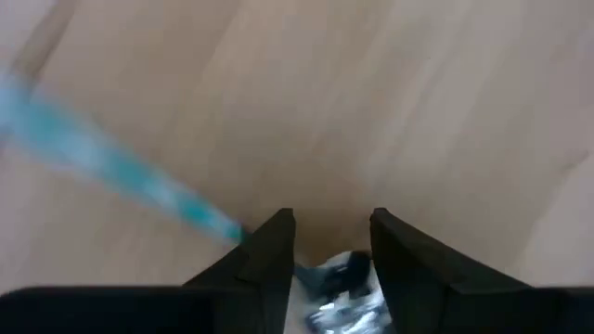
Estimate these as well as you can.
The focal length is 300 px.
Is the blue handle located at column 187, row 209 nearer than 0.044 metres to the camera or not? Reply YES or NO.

NO

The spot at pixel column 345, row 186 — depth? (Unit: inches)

around 4.1 inches

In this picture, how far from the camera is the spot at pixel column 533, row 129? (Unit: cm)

around 10.9 centimetres

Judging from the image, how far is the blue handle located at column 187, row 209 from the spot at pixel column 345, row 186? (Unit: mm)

around 54 millimetres

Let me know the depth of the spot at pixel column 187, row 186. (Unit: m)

around 0.100 metres

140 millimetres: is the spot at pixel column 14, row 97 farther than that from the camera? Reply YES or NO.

NO

